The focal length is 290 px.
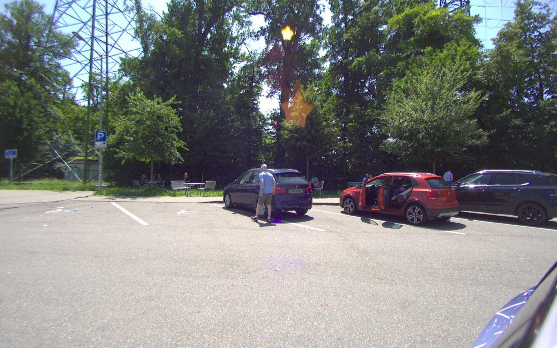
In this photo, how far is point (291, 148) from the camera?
20.0 metres

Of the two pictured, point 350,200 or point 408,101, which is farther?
point 408,101

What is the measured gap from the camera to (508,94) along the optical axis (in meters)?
20.8

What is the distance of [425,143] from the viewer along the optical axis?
1824cm

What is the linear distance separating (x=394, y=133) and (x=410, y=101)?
206 cm

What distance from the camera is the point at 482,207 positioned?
936 centimetres

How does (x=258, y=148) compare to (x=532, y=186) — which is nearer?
(x=532, y=186)

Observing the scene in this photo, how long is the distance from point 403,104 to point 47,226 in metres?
18.5

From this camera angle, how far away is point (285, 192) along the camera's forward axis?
895cm

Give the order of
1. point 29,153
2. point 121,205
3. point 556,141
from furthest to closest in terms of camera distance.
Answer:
1. point 29,153
2. point 556,141
3. point 121,205

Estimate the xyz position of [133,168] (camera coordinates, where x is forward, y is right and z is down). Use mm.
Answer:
(29738, -14627, -168)

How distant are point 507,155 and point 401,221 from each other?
16.2 metres

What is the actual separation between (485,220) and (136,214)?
1111 centimetres

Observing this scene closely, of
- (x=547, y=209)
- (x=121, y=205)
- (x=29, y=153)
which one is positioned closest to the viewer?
(x=547, y=209)

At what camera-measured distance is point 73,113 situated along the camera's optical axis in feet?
179

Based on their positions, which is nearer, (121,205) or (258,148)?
(121,205)

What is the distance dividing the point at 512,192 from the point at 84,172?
120 ft

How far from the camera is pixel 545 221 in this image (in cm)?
818

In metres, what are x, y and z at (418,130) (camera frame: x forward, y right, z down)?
(18.36, 9.18, -2.46)

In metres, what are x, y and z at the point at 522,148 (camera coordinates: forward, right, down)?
(19.36, 16.63, -1.44)

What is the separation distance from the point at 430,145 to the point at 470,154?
5.38 meters

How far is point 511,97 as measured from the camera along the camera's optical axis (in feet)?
67.8

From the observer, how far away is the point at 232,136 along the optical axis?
27827mm
